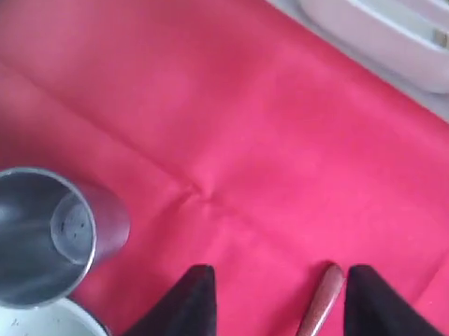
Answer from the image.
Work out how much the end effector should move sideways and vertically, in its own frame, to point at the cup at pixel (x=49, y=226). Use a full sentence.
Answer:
It's 16.0 centimetres to the left and 7.7 centimetres down in the gripper's frame.
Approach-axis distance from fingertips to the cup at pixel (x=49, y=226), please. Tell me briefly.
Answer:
Roughly 19.3 centimetres.
